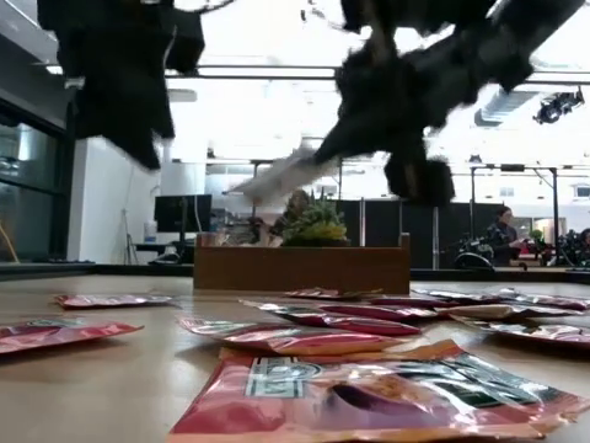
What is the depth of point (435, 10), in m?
0.336
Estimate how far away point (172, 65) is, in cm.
36.1
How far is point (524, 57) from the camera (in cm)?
34.6
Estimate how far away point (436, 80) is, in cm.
29.8
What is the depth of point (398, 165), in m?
0.377
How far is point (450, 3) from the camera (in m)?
0.332
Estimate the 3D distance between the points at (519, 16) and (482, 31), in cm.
4.4
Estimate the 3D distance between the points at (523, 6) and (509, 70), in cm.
5.1
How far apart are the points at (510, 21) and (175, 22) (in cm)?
28.6
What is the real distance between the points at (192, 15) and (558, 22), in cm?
30.7
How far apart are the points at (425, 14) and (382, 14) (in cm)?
8.0
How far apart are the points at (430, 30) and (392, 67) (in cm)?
10.7
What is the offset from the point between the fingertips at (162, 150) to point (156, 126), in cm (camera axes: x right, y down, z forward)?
0.5, -1.3, -2.4
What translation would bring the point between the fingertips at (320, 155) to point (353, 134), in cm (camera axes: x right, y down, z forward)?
2.4, -1.4, -0.6
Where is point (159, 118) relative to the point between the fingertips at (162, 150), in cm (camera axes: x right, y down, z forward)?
0.6, -1.8, -2.3
